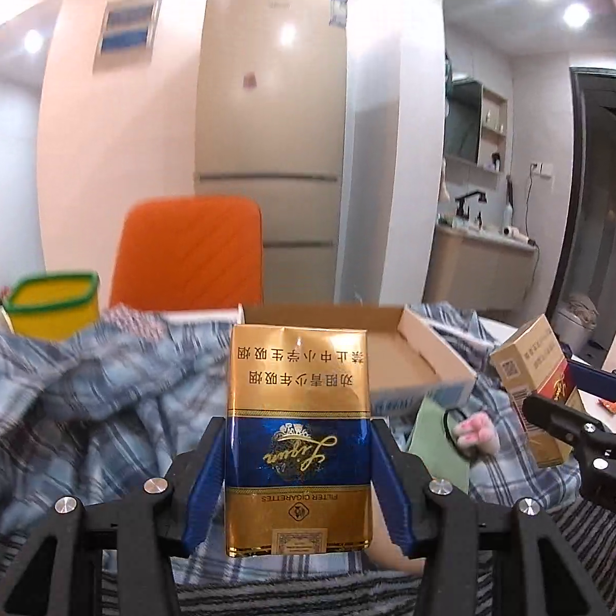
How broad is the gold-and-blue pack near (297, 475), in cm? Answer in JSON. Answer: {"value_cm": 5.0}
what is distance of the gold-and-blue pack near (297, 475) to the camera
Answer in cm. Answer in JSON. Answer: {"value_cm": 10.4}
